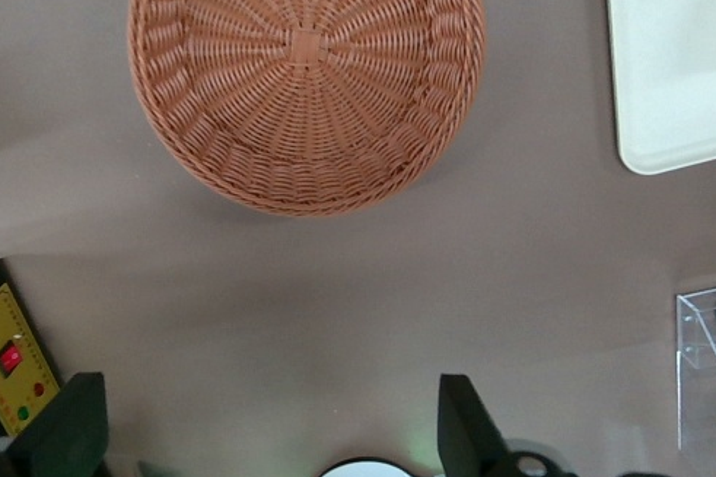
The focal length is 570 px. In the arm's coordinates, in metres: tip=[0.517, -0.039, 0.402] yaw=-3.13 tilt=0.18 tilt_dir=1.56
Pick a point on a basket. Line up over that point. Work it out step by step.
Basket: pixel (306, 32)
Going straight down, the gripper lands at: (304, 118)
Offset right in the image ≈ 0.003 m
Offset up in the image ≈ 0.077 m
Image right, in the arm's axes = (cos(yaw), sin(yaw)) = (cos(-3.13), sin(-3.13)) = (-1.000, -0.012)
Image up, in the arm's axes = (-sin(yaw), cos(yaw)) = (0.012, -1.000)
Move = offset right × image right + offset up × image up = 0.003 × (-1.000, -0.012) + 0.077 × (0.012, -1.000) = (-0.002, -0.077) m
Target = tip + move = (0.517, -0.039) + (-0.002, -0.077) = (0.515, -0.116) m
Distance to move = √((-0.002)² + (-0.077)²) = 0.077 m
Lined up to begin with (within 0.02 m)? 0.077 ≥ 0.02, so no
